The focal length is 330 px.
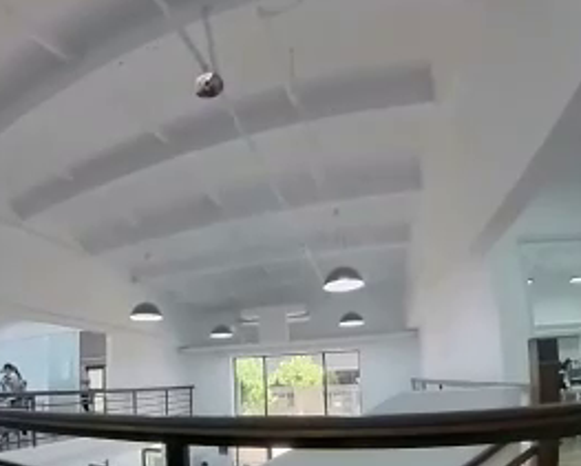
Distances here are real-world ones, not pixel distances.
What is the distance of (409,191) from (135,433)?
4834 millimetres

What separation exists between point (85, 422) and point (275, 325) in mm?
5482

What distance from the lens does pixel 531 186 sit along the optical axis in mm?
2088

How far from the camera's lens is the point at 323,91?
3.707 m

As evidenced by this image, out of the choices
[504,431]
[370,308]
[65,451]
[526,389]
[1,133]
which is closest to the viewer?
[504,431]

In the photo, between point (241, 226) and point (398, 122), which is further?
point (241, 226)

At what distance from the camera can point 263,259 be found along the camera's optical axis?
6137 millimetres

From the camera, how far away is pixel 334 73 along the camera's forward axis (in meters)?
3.490

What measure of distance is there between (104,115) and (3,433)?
5.016 metres

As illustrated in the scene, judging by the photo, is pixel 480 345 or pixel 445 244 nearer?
pixel 480 345

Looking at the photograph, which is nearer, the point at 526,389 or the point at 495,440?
the point at 495,440

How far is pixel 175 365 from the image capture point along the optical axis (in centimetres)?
560.0

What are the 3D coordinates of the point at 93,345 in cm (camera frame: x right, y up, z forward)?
(-346.2, -180.6, 500.3)

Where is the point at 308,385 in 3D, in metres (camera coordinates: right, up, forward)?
(0.386, -2.737, 5.687)

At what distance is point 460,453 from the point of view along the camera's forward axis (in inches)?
70.99

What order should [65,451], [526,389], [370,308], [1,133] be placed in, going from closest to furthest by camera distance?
[526,389] < [1,133] < [65,451] < [370,308]

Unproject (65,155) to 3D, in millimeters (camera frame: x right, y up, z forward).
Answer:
(-2770, 1158, 3853)

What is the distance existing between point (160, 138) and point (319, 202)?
2.388 metres

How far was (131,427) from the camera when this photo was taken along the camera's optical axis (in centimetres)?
77.4

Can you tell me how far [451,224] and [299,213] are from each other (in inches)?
93.01

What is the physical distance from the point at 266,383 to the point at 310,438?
18.136ft

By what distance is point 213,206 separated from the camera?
534.4cm

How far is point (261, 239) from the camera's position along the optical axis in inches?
235.71
